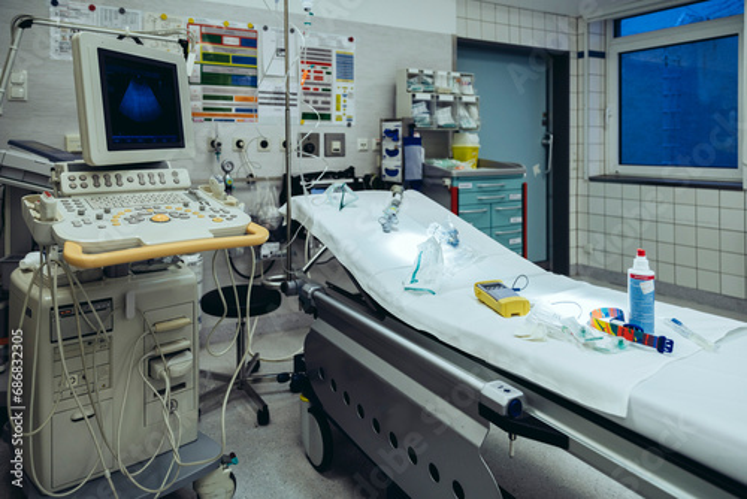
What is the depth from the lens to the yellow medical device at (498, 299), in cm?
141.4
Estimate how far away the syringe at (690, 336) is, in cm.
121.0
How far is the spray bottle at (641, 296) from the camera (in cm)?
120.8
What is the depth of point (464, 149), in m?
3.811
